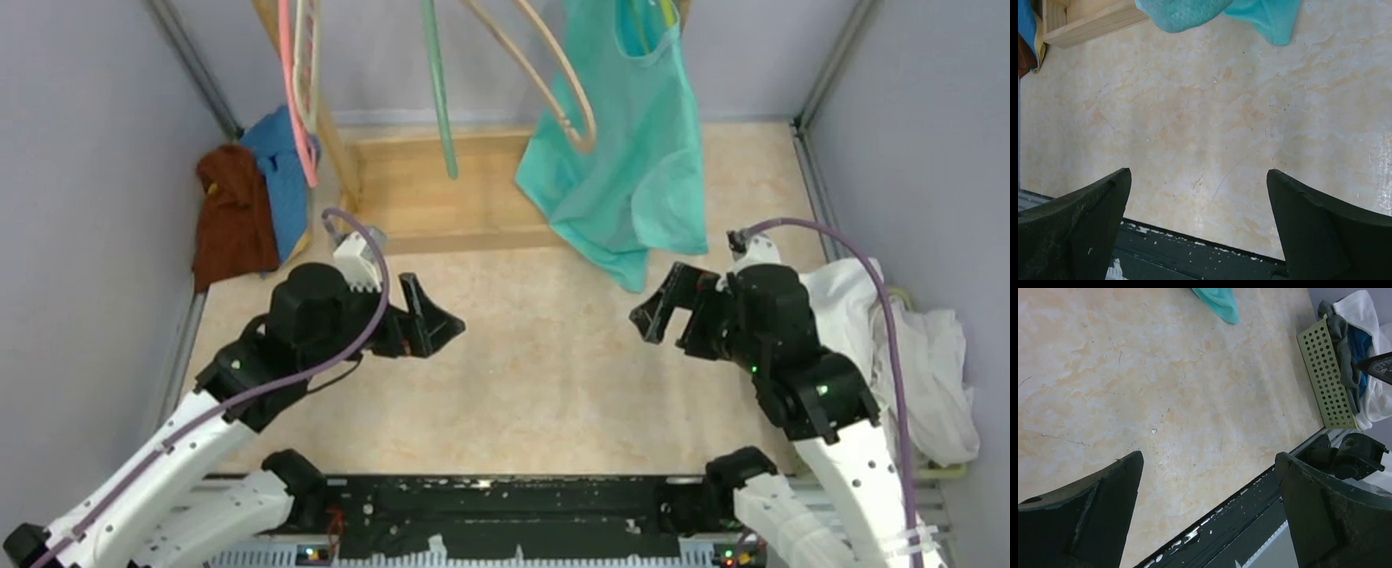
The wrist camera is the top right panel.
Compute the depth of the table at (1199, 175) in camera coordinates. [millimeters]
Approx. 390 mm
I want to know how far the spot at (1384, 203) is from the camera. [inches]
Approx. 10.6 in
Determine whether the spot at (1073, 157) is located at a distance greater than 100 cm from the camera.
No
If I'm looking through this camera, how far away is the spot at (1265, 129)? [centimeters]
Approx. 33.6 cm
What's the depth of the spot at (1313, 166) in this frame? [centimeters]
Approx. 30.6 cm
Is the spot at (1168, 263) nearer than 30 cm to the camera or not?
No
